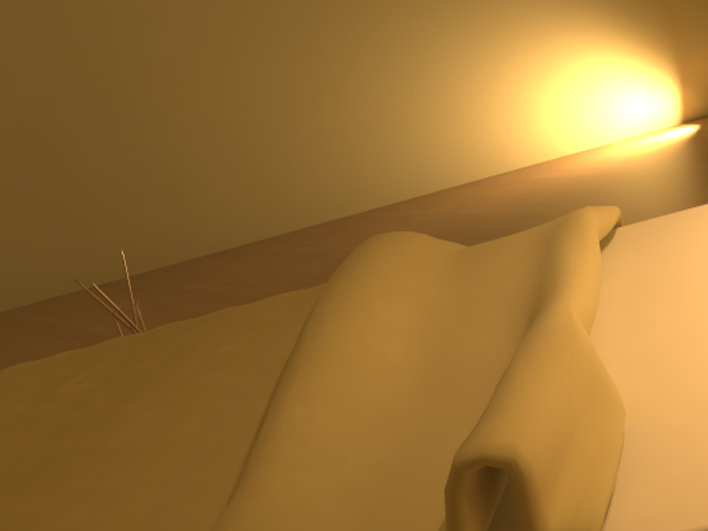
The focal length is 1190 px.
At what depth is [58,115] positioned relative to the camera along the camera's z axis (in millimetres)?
5095

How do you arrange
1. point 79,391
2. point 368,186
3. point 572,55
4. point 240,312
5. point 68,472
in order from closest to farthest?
point 68,472
point 79,391
point 240,312
point 572,55
point 368,186

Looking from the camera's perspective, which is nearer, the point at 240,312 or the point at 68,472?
the point at 68,472

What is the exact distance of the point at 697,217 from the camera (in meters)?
1.86

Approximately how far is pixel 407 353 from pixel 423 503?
1.39ft

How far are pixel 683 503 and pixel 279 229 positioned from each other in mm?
4098

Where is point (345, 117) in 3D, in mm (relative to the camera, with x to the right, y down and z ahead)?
(-32, -611, 4876)

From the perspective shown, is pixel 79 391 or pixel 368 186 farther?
pixel 368 186

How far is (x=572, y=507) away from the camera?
1.01 metres

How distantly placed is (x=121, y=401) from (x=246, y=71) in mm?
3275

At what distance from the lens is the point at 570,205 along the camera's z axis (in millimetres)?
3909

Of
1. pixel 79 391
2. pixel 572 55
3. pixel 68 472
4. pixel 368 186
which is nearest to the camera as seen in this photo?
pixel 68 472

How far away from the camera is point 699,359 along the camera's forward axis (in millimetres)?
1318

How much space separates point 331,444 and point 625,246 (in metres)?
0.77

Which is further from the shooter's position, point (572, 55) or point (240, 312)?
point (572, 55)

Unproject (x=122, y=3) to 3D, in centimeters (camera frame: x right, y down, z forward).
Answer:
(-94, -107, 491)

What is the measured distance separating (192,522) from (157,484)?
6.1 inches

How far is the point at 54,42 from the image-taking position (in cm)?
501

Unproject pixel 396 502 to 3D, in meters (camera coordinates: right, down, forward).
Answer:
(0.04, 0.22, 1.14)

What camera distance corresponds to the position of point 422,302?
1.72 m

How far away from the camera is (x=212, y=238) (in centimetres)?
513

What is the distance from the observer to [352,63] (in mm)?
4809

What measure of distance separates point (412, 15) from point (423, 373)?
3.44m
